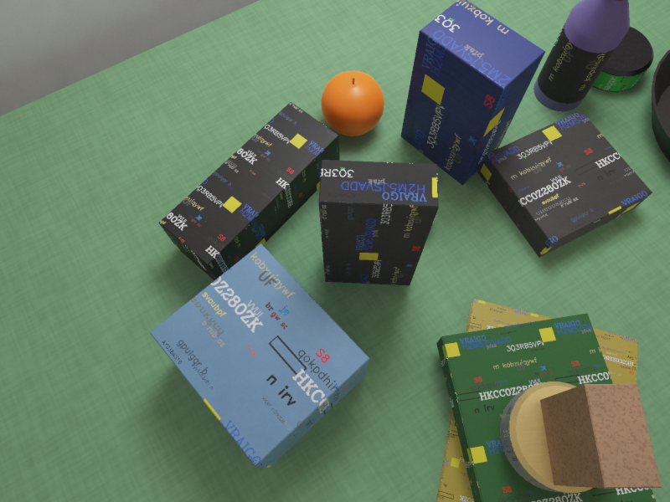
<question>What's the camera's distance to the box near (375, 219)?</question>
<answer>I'd estimate 40.5 centimetres.</answer>
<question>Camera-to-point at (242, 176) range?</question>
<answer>It's 52.4 centimetres away.</answer>
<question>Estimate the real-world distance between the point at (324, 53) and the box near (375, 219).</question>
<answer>~35.7 centimetres</answer>
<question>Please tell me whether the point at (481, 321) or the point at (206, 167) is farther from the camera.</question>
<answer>The point at (206, 167) is farther.</answer>
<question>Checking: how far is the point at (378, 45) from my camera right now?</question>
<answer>Maybe 67.6 centimetres.</answer>
